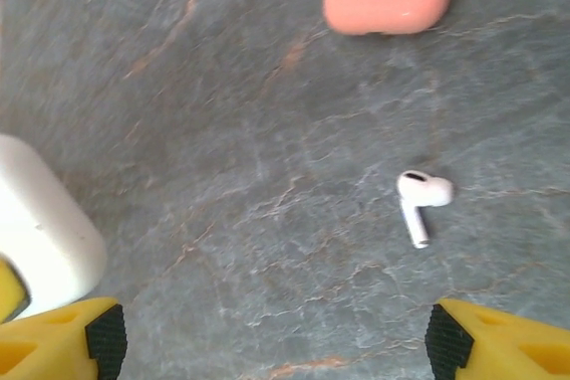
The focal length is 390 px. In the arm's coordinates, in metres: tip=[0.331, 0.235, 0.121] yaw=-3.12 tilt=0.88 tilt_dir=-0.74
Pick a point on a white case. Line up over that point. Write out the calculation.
White case: pixel (15, 214)
Going straight down, the gripper lands at: (431, 268)
Error right in the picture ≈ -0.071 m
Error up in the picture ≈ 0.024 m
Picture right, in the arm's axes = (cos(yaw), sin(yaw)) = (cos(-3.12), sin(-3.12)) = (-1.000, -0.022)
Picture up, in the arm's axes = (-sin(yaw), cos(yaw)) = (0.022, -1.000)
Move = error right × picture right + error up × picture up = -0.071 × (-1.000, -0.022) + 0.024 × (0.022, -1.000) = (0.072, -0.022) m
New position = tip + move = (0.331, 0.235) + (0.072, -0.022) = (0.403, 0.213) m
Length of the move = √(0.072² + (-0.022)²) = 0.075 m
Lined up already (within 0.02 m)? 0.075 ≥ 0.02, so no
